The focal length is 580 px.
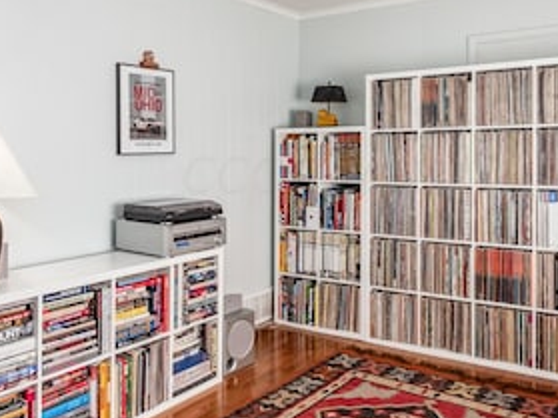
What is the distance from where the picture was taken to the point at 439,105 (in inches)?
145

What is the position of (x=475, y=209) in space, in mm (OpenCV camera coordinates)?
(1236, -6, 3610)

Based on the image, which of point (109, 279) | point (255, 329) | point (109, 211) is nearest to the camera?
point (109, 279)

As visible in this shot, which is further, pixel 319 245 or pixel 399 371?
pixel 319 245

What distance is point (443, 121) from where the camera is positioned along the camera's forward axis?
3.68 metres

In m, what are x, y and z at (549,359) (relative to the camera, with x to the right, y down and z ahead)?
(1.59, 0.88, 3.41)

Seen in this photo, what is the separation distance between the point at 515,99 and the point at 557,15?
0.68 m

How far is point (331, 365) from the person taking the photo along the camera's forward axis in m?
3.63

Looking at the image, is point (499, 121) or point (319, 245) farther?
point (319, 245)

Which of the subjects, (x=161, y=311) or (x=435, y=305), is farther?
(x=435, y=305)

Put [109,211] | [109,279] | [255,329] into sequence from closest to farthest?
[109,279], [109,211], [255,329]

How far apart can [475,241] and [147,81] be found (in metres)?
2.24

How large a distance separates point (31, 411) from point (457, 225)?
2562mm

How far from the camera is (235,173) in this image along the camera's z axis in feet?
13.7

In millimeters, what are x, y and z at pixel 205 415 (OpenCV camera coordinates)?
(-362, 1025, 3025)

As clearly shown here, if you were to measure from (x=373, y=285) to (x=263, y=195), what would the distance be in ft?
3.52

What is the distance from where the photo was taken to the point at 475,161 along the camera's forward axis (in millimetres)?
3595

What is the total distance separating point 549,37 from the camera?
3592 millimetres

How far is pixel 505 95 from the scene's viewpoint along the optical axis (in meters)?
3.45

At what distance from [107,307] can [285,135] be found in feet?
6.87

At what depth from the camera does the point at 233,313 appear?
3.62 metres

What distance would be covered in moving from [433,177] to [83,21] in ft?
7.54

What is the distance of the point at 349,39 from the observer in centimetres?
446
